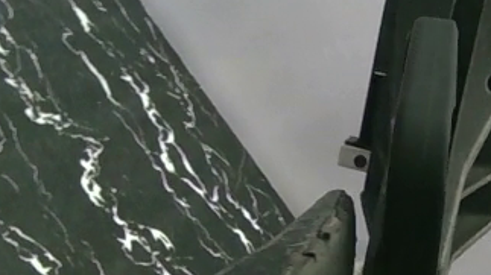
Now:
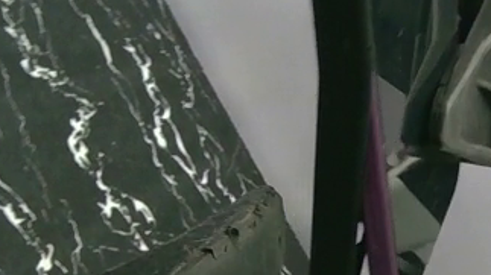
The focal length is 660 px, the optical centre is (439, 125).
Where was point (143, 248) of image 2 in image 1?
[168, 273]
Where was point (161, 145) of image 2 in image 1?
[170, 169]
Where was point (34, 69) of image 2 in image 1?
[38, 116]
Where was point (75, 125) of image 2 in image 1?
[85, 165]
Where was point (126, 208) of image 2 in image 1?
[145, 239]
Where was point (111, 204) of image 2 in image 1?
[130, 237]
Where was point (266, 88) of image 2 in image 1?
[264, 96]
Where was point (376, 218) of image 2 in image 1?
moved
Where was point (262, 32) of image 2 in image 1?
[253, 42]
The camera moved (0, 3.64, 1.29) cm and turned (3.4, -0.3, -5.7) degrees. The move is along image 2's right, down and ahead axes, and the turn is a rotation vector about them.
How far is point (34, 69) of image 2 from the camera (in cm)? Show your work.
In image 1: (38, 116)
Lens distortion: too large to triangulate
Estimated depth ≈ 51.0 cm
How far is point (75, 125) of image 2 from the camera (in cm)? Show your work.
In image 1: (85, 165)
Lens distortion: small
With the camera's turn undone = (85, 165) rotated by (-3.4, 0.3, 5.7) degrees = (84, 169)
Shift in y = 169 − 125 = 44 px
Pixels from centre = 169 − 125 = 44 px
Depth = (focal length × move down − pixels from centre × move ahead) / shift = (660 × 3.64 − 44 × 1.29) / 44 = (2402.4 − 56.76) / 44 = 2345.64 / 44 = 53.3 cm
